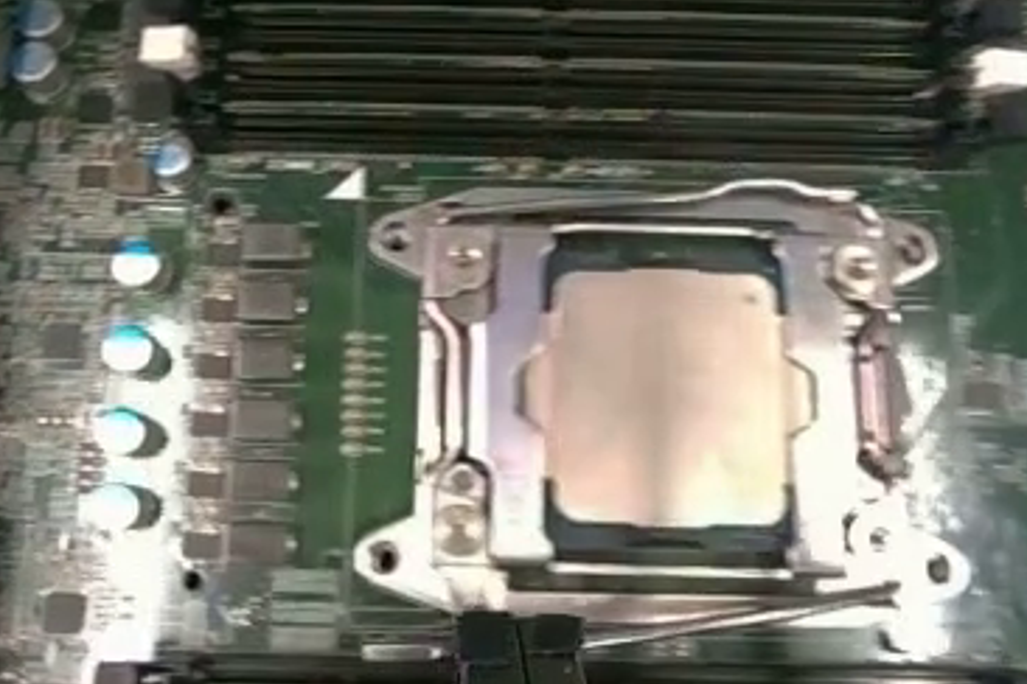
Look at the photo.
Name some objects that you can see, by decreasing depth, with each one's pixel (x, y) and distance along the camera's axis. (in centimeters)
1. cylindrical capacitor: [37, 71]; 20.2 cm
2. cylindrical capacitor: [172, 161]; 19.8 cm
3. cylindrical capacitor: [136, 264]; 19.3 cm
4. cylindrical capacitor: [130, 349]; 18.9 cm
5. cylindrical capacitor: [122, 433]; 18.6 cm
6. cylindrical capacitor: [110, 505]; 18.3 cm

